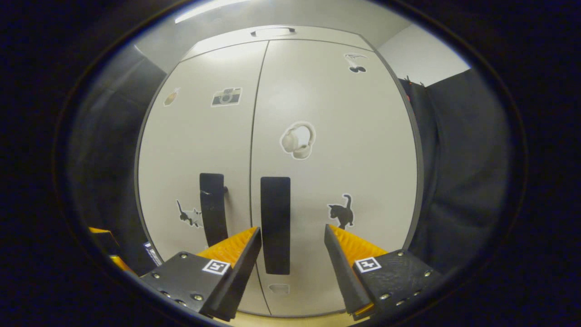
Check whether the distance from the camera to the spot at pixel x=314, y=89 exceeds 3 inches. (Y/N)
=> Y
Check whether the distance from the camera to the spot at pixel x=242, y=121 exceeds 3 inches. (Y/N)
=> Y
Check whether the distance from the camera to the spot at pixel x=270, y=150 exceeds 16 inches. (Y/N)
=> N
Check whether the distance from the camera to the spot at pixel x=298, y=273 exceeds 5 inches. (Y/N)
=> Y
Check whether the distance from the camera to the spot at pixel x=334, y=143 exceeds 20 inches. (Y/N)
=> N
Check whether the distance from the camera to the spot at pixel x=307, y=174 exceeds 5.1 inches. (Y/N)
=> Y
